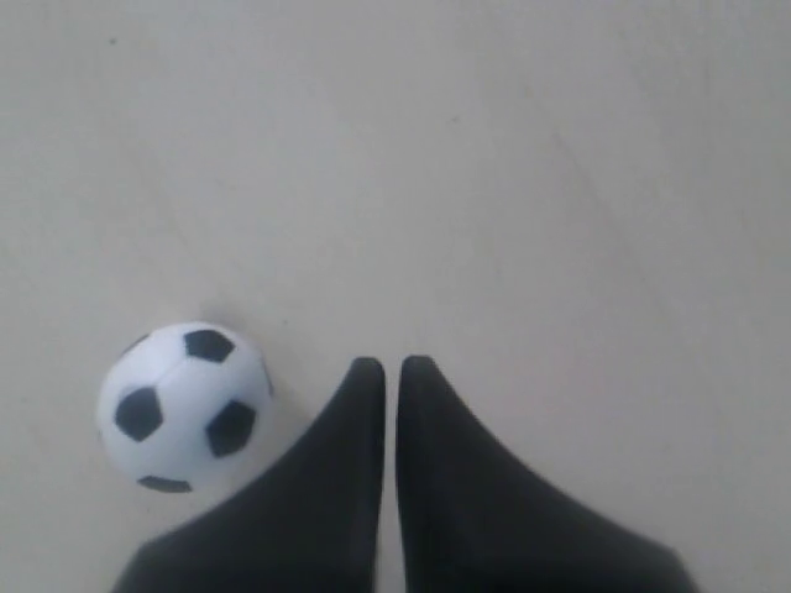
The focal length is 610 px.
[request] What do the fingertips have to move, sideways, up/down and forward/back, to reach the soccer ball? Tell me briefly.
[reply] Travel 1.6 inches left, 0.3 inches up and 0.0 inches back.
